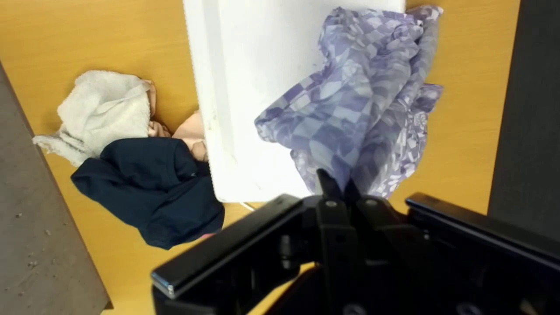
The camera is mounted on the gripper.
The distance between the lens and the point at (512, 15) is 0.531 meters.
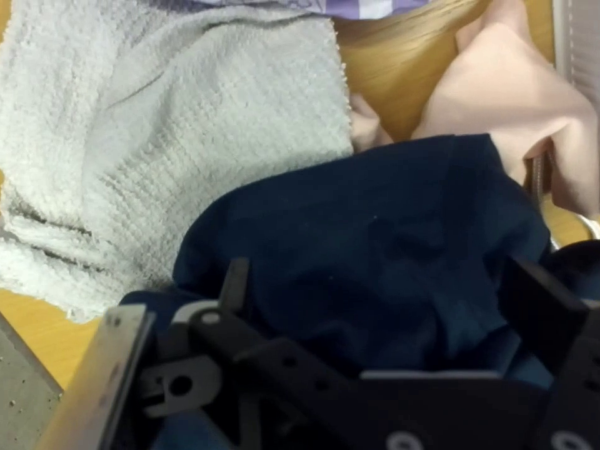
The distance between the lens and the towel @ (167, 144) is 0.189 meters.
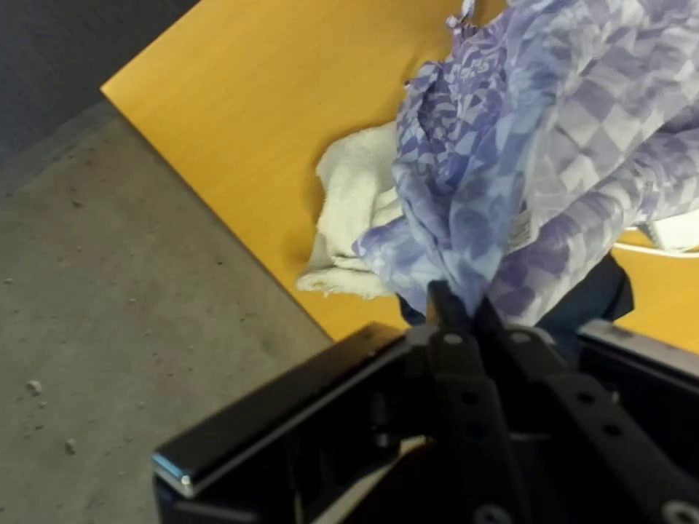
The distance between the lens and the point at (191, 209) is 0.610 meters.
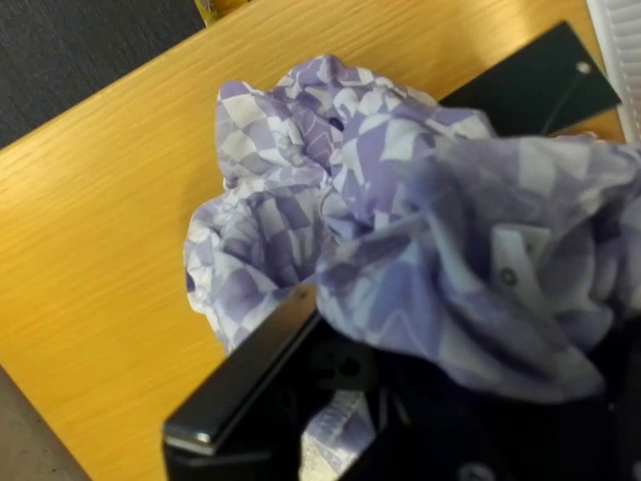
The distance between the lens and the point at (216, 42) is 0.264 meters.
